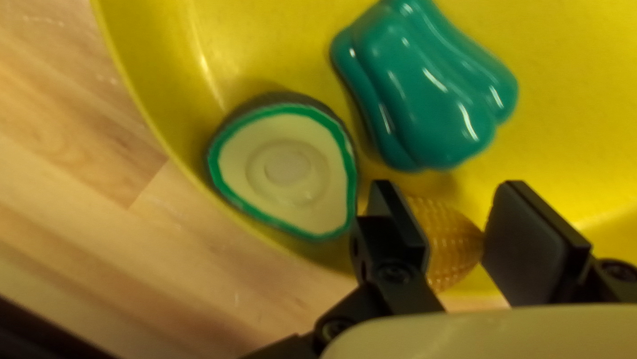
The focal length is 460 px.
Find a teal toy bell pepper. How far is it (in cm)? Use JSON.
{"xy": [433, 87], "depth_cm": 14.0}
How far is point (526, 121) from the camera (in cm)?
16.5
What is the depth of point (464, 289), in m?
0.184
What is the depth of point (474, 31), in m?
0.148
